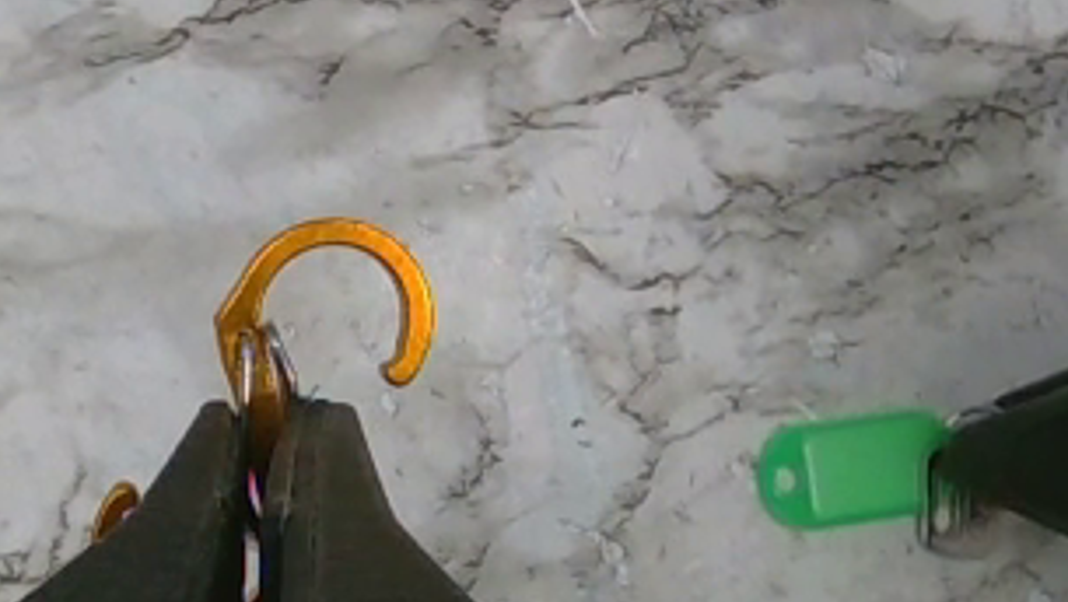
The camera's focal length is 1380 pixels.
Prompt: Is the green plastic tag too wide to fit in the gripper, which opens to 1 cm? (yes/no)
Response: Yes

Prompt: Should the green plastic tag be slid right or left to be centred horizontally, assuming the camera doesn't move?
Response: left

